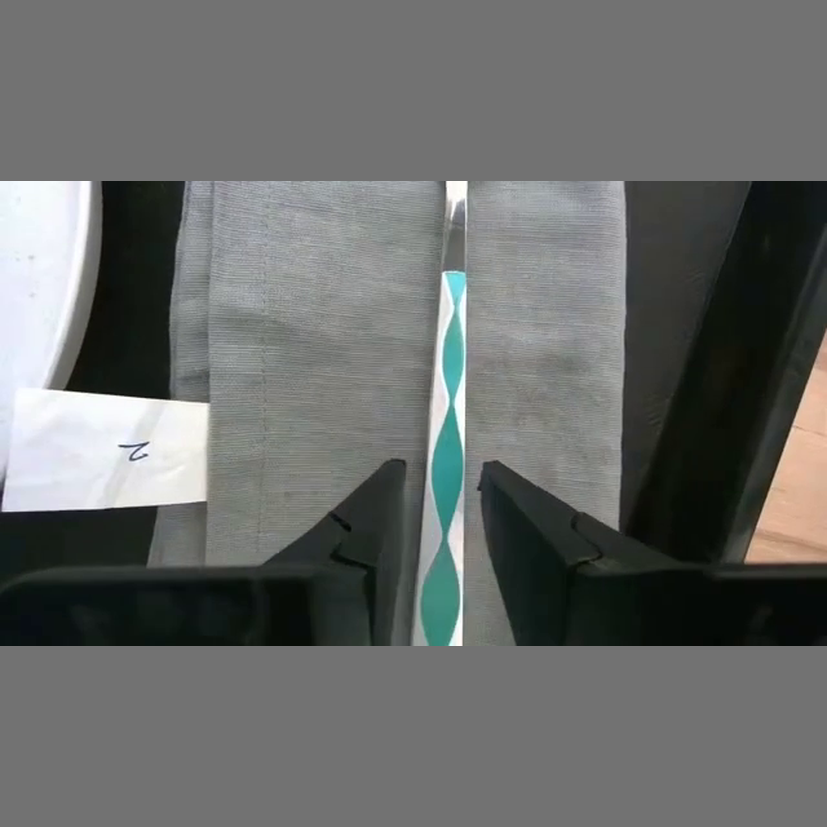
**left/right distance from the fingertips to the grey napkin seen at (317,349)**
left: 3.5 cm

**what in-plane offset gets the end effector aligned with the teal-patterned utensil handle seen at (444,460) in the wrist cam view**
left: 0.2 cm, up: 0.3 cm

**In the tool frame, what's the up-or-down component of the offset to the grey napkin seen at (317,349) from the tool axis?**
up: 3.2 cm

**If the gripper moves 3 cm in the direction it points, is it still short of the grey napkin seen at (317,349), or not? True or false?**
false

